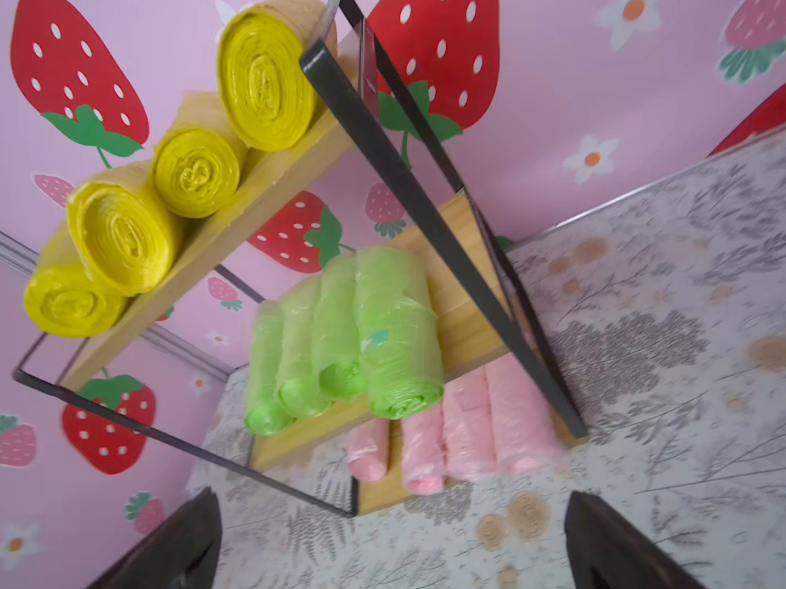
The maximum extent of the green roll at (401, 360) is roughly 5.5 inches.
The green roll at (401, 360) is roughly 2.3 inches across.
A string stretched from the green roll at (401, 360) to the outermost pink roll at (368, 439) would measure 8.8 inches.
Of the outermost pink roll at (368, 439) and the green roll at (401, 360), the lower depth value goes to the green roll.
